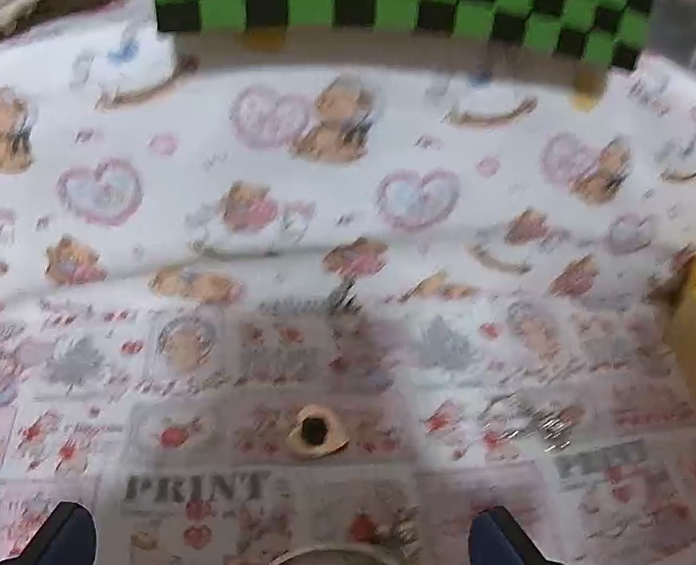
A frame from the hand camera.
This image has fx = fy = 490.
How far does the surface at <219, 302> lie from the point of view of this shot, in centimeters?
about 23.3cm

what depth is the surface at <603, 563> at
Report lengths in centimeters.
about 14.8cm

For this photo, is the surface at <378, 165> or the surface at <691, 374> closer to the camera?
the surface at <378, 165>

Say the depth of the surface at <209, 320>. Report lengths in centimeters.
about 22.4cm

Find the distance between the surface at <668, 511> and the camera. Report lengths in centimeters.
about 16.5cm

